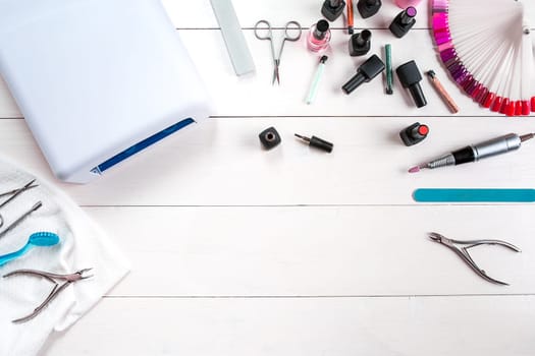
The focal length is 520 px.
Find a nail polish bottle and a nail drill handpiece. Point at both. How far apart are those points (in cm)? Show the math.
Nail polish bottle: pixel (412, 81), depth ≈ 66.6 cm
Nail drill handpiece: pixel (477, 152), depth ≈ 66.9 cm
Gap in the image plane ≈ 12.3 cm
Depth gap = 66.9 − 66.6 = 0.3 cm
Total distance = √(gap in the image plane² + depth gap²) = √(12.3² + 0.3²) = 12.3 cm
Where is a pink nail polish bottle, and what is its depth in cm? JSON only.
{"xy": [319, 37], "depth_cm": 65.0}
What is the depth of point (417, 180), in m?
0.685
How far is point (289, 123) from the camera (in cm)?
67.8
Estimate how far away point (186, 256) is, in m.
0.671
